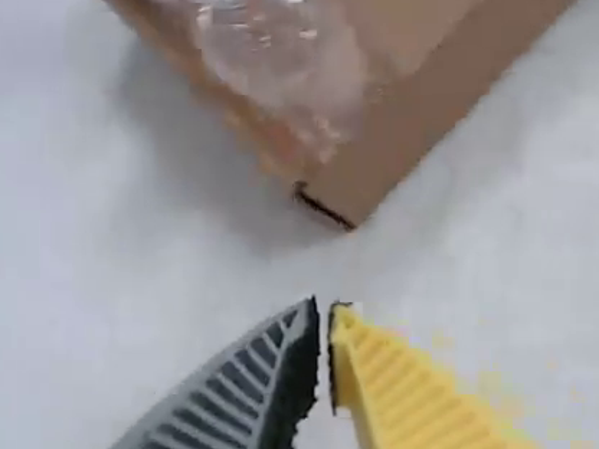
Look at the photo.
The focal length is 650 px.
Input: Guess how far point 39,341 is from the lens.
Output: 300 millimeters
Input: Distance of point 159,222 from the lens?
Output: 293 millimeters
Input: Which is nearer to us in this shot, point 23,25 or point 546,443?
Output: Point 546,443
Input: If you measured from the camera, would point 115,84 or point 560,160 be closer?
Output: Point 560,160
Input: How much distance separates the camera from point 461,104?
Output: 238 millimeters
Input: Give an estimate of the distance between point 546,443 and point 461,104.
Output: 122 millimeters
